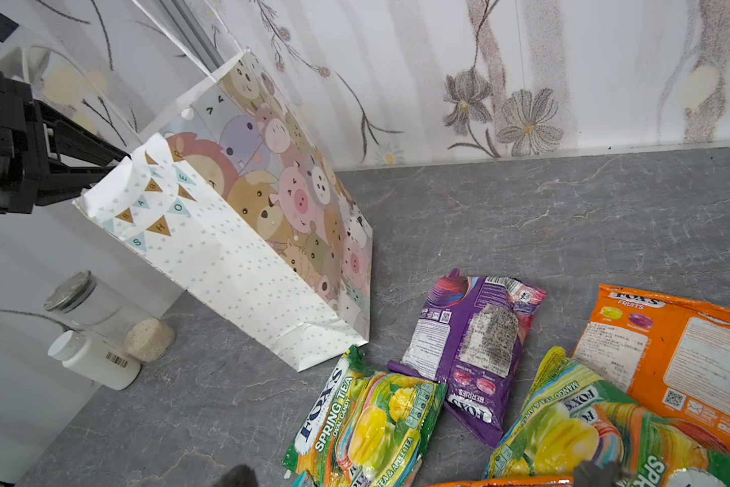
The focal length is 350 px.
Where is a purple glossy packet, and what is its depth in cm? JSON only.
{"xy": [464, 351], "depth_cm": 33.1}
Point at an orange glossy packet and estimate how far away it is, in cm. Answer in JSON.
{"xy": [691, 357], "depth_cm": 26.4}
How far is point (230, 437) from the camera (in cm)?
42.2
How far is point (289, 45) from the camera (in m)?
0.625
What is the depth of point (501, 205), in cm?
49.4
